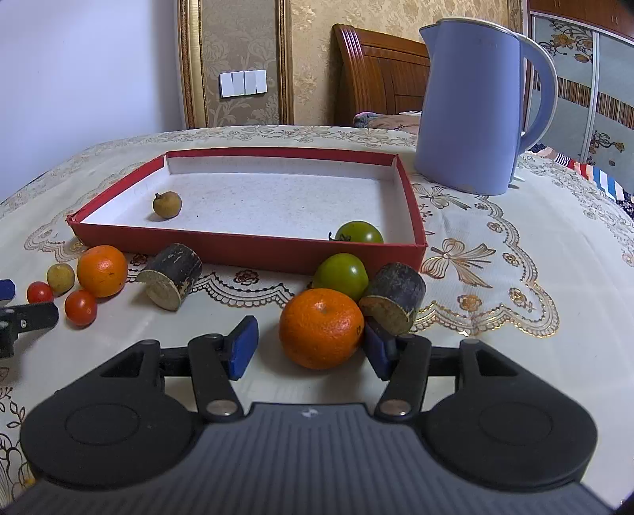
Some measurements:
Prompt: how far behind the green tomato at pixel [359, 232], depth-wise, is the longan at pixel [167, 204]?
Response: 7.1 centimeters

Prompt: In this picture, how far from the camera is the spot at [268, 80]?
Response: 96.3 centimeters

Prompt: Distance of the spot at [540, 359] from the lens?
Response: 13.5 centimeters

Prompt: Distance between the longan at pixel [167, 204] and the green tomato at pixel [359, 232] please
Response: 19.5 centimeters

